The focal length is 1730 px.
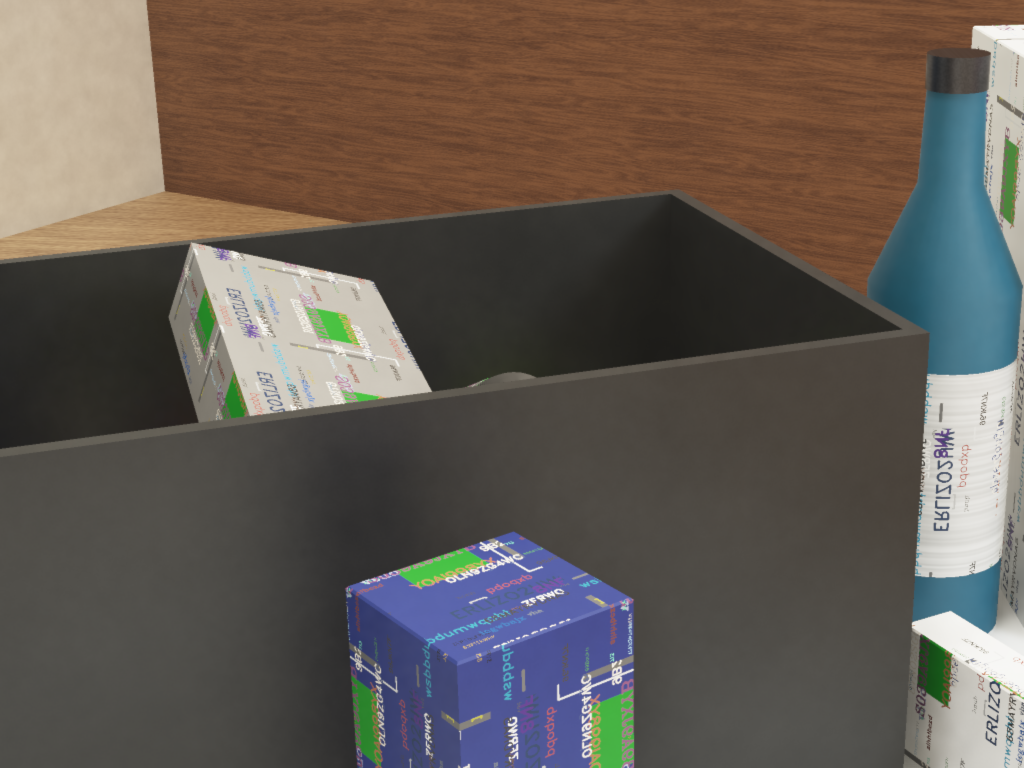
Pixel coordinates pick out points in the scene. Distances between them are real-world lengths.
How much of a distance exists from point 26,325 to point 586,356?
0.957 ft

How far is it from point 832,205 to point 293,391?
10.685 feet

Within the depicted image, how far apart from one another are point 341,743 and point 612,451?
15.5 cm

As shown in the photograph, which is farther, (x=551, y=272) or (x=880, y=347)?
(x=551, y=272)

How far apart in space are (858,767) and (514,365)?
286 millimetres

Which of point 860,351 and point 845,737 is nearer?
point 860,351

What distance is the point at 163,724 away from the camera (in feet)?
2.12

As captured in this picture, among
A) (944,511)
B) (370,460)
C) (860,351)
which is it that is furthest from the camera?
(944,511)

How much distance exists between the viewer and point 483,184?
172.77 inches

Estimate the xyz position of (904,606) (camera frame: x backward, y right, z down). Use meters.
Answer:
(-0.734, 0.166, 0.094)

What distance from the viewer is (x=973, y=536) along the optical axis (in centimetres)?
88.1

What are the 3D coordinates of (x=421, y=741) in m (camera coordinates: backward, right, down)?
(-0.549, -0.029, 0.113)

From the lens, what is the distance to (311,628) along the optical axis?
65.3cm

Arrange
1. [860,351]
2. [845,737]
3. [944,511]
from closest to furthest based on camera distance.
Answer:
[860,351]
[845,737]
[944,511]

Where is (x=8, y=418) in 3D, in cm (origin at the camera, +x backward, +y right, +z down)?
(-84.9, -24.7, 1.7)

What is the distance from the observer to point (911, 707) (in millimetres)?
792

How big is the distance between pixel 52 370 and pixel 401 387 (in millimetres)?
206

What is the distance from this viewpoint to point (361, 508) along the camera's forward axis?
0.64 m

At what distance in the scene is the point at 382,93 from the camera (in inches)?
176.90

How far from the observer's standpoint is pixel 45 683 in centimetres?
62.7

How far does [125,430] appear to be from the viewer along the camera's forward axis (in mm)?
869

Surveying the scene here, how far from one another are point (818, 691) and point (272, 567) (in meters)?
0.25
